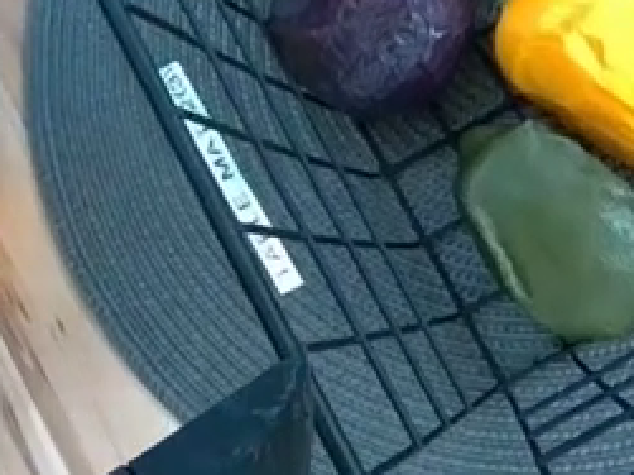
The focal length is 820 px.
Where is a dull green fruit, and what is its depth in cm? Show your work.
Position in the image: (559, 221)
Endpoints: (501, 281), (612, 170)
Apparent size = √((612 − 501)² + (281 − 170)²) = 157 px
True size ≈ 4.8 cm
Distance = focal length × true size ÷ apparent size = 820 × 4.8 ÷ 157 = 25.1 cm
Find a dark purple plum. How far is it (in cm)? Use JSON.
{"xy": [370, 24], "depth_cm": 25.0}
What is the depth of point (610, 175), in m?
0.253
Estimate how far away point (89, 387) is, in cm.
29.7
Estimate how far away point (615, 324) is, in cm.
25.1
